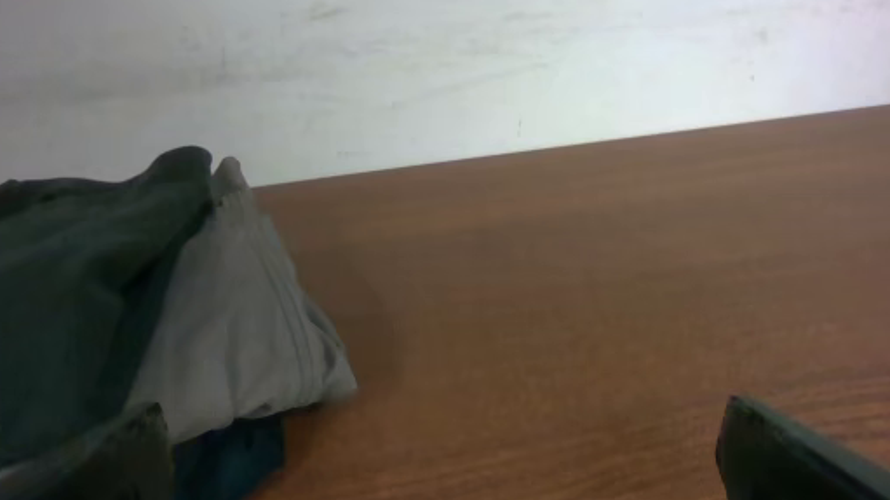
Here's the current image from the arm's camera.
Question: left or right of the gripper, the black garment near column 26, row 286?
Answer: Left

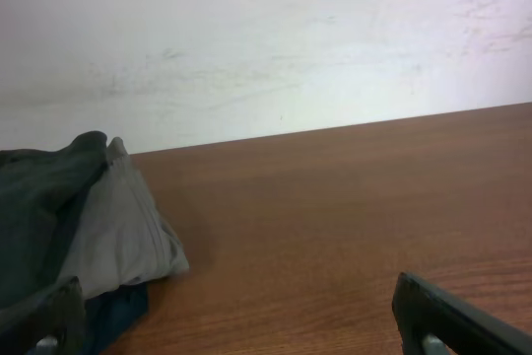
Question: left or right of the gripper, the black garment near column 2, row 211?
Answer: Left

